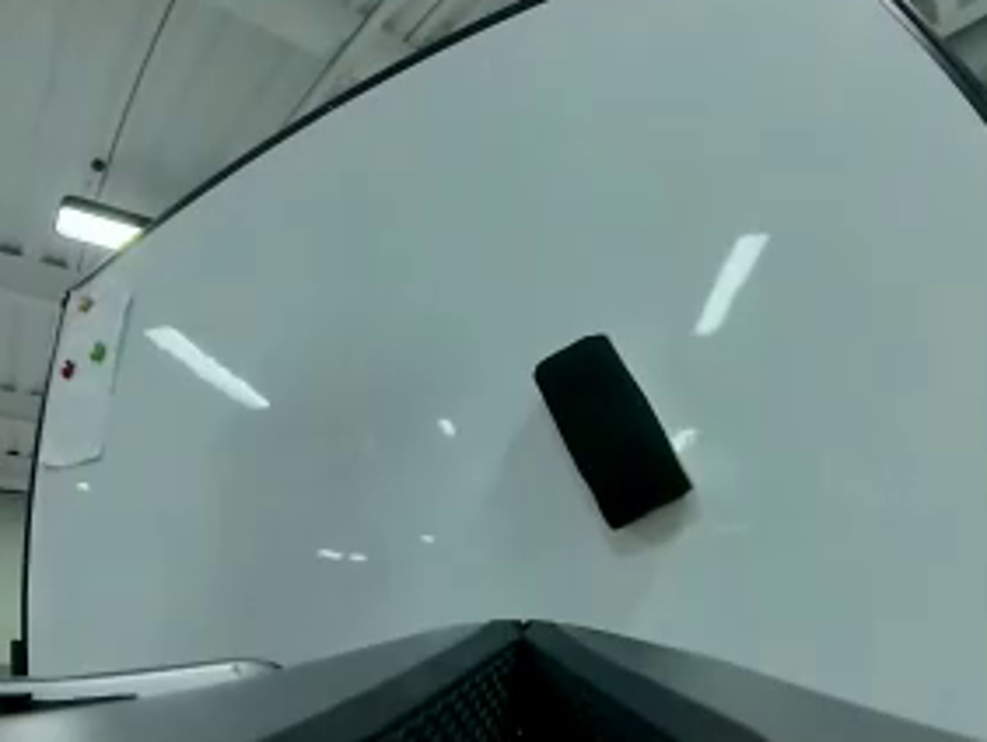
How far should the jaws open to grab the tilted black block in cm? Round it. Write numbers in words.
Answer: five centimetres
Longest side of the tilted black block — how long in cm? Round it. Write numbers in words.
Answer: eleven centimetres
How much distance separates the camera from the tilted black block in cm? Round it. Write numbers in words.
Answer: twenty-nine centimetres
